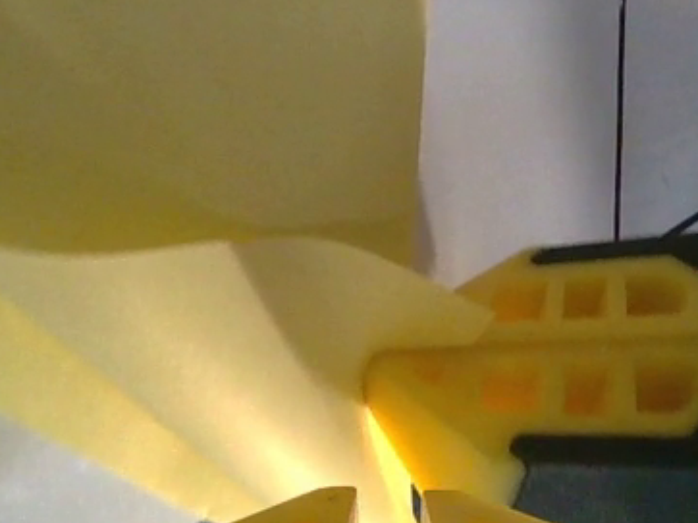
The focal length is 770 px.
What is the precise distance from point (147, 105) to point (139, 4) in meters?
0.013

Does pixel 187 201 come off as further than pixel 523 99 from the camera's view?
No

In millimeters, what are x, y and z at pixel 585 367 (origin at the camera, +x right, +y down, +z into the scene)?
(39, 17, 124)

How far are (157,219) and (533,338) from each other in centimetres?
6.7

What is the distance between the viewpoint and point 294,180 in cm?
12.7

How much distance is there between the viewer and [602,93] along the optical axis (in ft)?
0.675

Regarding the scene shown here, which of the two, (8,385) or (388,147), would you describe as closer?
(8,385)

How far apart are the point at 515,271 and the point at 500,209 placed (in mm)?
33

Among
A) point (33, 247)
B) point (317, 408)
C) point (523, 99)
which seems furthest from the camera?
point (523, 99)

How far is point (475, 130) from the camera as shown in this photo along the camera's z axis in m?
0.164

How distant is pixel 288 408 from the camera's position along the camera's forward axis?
0.132m

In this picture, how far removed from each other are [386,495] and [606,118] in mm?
121

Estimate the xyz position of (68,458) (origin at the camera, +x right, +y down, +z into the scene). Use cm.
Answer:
(-3.8, 2.7, 10.5)

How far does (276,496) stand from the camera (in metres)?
0.134

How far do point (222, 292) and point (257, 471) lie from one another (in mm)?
33

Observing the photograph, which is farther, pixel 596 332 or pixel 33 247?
pixel 596 332

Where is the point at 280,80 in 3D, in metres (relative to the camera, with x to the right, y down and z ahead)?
(-0.011, -0.029, 0.121)

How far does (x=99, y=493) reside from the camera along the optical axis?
10.9 cm

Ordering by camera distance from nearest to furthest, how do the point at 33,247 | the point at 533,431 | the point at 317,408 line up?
the point at 33,247 → the point at 533,431 → the point at 317,408

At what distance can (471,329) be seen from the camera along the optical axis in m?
0.138

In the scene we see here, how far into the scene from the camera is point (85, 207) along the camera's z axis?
0.330 ft

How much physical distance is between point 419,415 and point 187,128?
60mm

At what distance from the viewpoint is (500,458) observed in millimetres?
115
